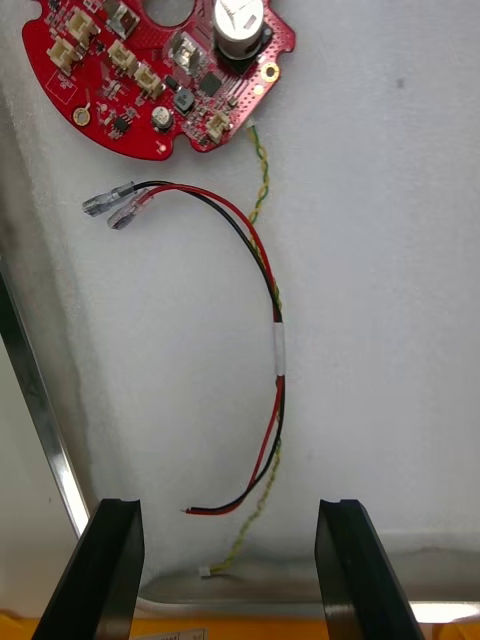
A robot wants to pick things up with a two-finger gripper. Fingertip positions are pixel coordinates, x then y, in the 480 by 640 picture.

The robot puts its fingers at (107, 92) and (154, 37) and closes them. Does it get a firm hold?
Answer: Yes

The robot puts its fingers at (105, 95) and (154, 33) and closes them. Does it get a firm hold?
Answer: Yes

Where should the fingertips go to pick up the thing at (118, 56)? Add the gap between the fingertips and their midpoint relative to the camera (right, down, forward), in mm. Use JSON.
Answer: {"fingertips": [[112, 106], [164, 37]], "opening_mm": 29, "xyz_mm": [-32, -86, 135]}

